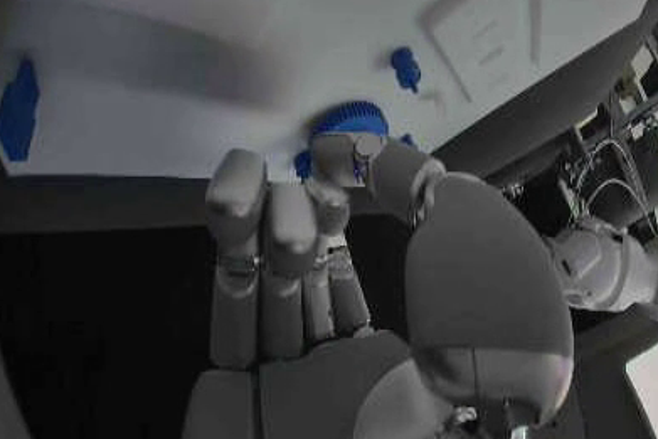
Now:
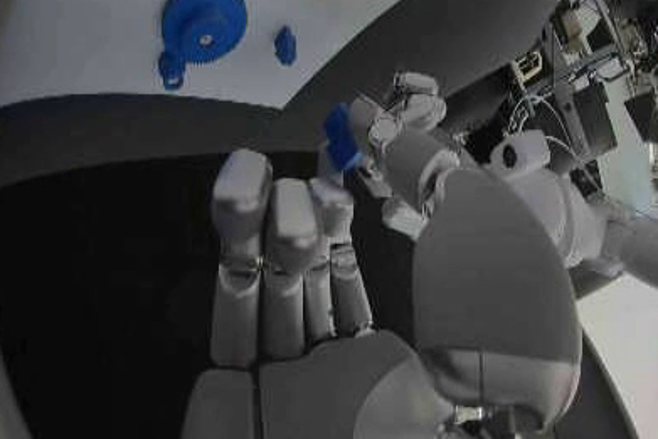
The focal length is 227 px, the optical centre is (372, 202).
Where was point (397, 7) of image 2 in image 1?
[496, 110]
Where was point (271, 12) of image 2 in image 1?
[403, 126]
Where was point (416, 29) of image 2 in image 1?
[505, 121]
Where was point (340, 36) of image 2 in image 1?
[447, 136]
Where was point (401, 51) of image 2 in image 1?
[488, 138]
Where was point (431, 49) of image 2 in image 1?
[512, 132]
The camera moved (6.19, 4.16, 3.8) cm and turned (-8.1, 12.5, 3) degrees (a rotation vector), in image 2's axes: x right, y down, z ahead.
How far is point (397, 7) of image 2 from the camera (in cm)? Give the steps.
Match in image 1: (496, 110)
Lens distortion: too large to triangulate
Depth by eye ≈ 21.4 cm
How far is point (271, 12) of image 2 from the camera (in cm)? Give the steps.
Match in image 1: (403, 126)
Lens distortion: too large to triangulate
Depth by eye ≈ 14.7 cm
